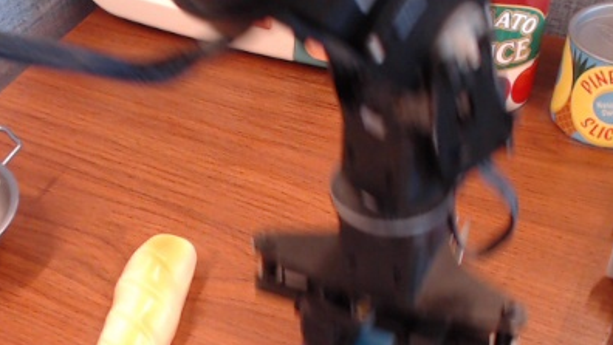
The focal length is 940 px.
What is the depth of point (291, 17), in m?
0.20
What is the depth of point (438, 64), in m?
0.24
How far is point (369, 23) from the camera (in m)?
0.22
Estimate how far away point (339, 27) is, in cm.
21.5
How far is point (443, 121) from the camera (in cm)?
25.6
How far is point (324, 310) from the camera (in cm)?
34.6
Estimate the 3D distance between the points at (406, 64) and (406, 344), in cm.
13.4
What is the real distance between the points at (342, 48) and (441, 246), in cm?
14.5
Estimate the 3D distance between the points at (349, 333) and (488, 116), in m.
0.13
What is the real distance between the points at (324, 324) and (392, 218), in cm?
6.9
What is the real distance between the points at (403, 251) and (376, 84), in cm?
5.6
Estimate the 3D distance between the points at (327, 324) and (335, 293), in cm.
1.2
